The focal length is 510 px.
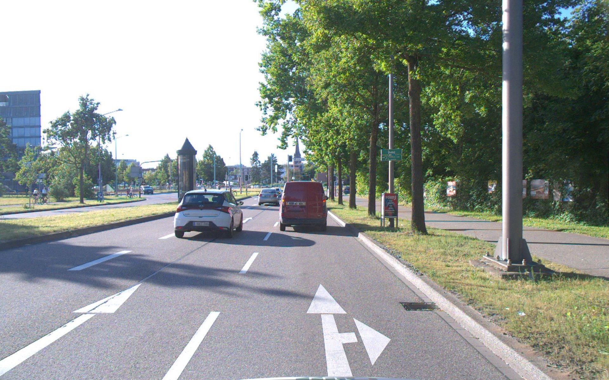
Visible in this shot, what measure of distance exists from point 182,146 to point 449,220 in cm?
2727

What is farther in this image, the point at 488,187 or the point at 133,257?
the point at 488,187

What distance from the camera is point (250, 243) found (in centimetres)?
1421

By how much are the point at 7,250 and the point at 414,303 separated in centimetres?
1026

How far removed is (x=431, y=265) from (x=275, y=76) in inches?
950

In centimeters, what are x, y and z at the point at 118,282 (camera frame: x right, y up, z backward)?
(-308, -147, -826)

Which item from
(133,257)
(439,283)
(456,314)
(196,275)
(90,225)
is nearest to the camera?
(456,314)

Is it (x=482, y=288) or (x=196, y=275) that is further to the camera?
(x=196, y=275)

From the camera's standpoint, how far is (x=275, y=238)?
15739mm

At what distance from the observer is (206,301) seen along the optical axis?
6.91 metres

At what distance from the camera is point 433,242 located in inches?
508

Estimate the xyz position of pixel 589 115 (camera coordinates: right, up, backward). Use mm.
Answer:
(9781, 2397, -17870)

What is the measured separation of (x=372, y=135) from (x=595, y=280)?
55.6 ft

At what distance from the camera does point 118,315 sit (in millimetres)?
6158

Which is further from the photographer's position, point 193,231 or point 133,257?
point 193,231

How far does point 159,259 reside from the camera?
36.0 ft

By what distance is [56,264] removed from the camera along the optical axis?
10.2 meters

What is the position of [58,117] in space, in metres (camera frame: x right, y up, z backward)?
(-25.31, 6.66, -51.57)

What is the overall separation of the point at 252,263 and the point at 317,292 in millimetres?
3035

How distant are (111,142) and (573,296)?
54.3 metres

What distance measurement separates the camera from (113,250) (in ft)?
41.1

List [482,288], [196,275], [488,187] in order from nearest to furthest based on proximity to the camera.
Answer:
[482,288]
[196,275]
[488,187]

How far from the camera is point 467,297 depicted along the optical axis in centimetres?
666
